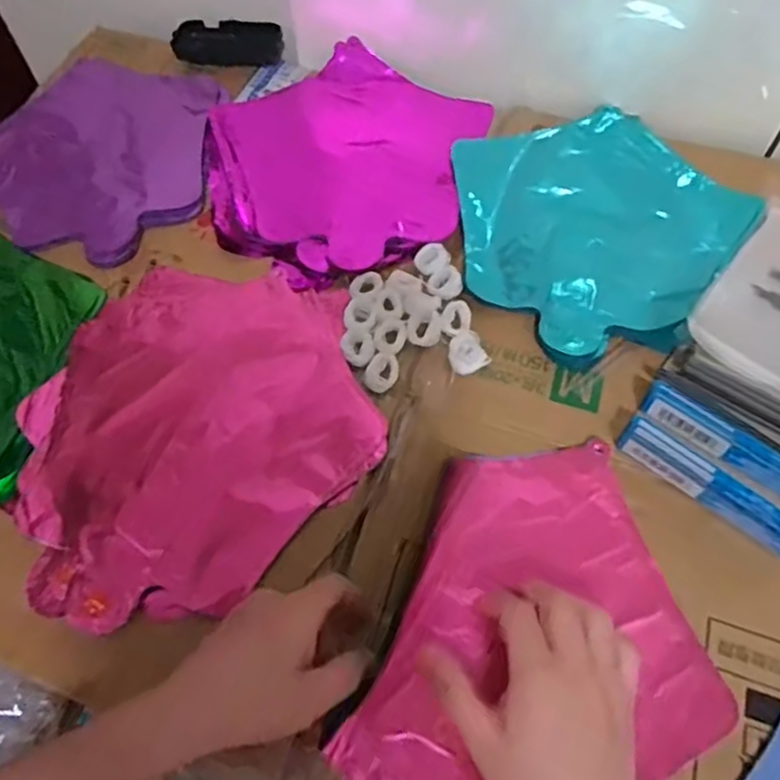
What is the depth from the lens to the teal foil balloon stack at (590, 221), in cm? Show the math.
Opposite edges: (458, 209), (767, 209)
Actual size parallel to the image plane ~ 24.6 cm
Size in the image = 767 - 458 = 309 px
Focal length ~ 690 px
Depth = focal length * actual size / size in the image = 690 * 24.6 / 309 = 54.9 cm
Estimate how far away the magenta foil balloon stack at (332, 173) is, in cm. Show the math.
Opposite edges: (205, 128), (489, 128)
Actual size parallel to the image plane ~ 25.0 cm
Size in the image = 489 - 205 = 284 px
Depth = focal length * actual size / size in the image = 690 * 25.0 / 284 = 60.7 cm
